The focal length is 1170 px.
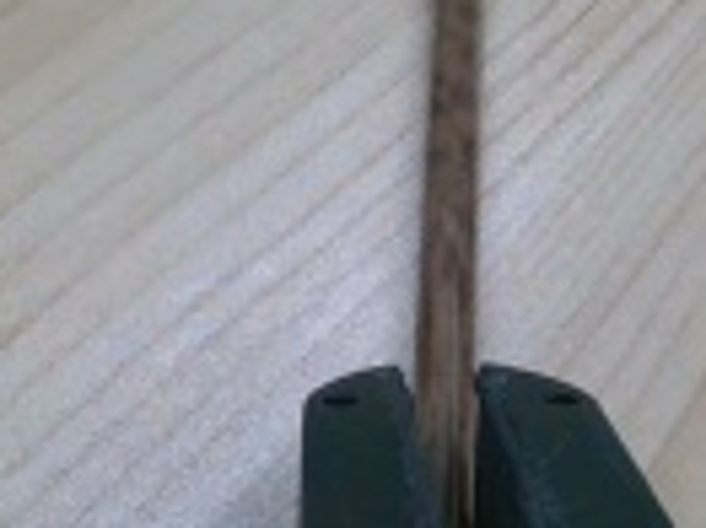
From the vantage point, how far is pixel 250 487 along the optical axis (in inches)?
4.53

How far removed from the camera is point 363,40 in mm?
151

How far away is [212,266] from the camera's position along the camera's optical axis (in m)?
0.131

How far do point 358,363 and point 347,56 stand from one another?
0.152 ft

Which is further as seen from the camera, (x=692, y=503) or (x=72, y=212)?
(x=72, y=212)

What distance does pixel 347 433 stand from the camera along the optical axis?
90mm

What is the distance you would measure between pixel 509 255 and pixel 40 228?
5.3 centimetres

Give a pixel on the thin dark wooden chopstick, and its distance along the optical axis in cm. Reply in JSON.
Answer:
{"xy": [450, 164], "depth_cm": 13.9}

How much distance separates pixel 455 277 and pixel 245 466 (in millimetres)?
32

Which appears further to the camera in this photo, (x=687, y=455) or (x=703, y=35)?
(x=703, y=35)

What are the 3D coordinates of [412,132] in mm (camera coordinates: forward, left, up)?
(142, -7, 15)

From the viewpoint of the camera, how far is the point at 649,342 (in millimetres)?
125

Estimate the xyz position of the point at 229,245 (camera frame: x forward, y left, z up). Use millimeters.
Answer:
(133, 14, 2)

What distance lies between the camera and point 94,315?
12.7 cm

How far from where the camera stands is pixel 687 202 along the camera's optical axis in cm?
13.6

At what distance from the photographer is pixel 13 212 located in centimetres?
13.5

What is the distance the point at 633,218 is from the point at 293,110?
4.2cm
